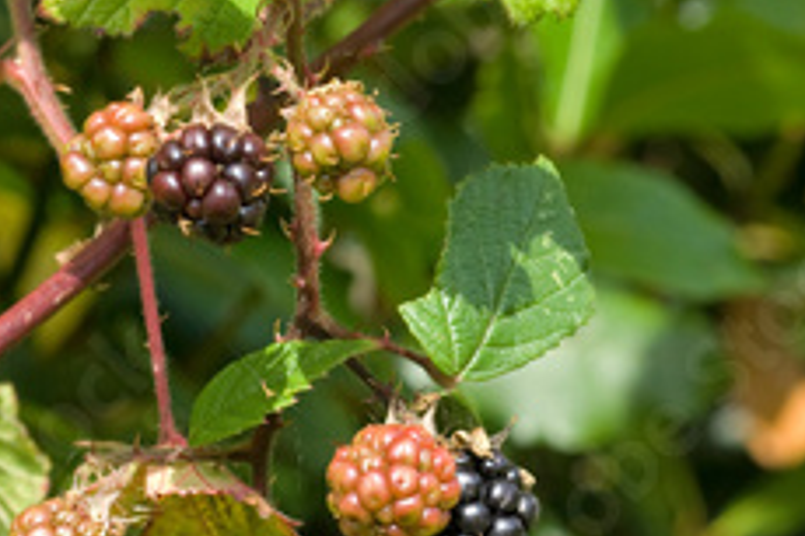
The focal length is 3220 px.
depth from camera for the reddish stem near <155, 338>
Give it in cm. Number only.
35.6

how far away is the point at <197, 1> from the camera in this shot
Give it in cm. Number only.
36.2

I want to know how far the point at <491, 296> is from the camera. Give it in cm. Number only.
36.2

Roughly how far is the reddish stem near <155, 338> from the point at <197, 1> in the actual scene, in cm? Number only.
3.8

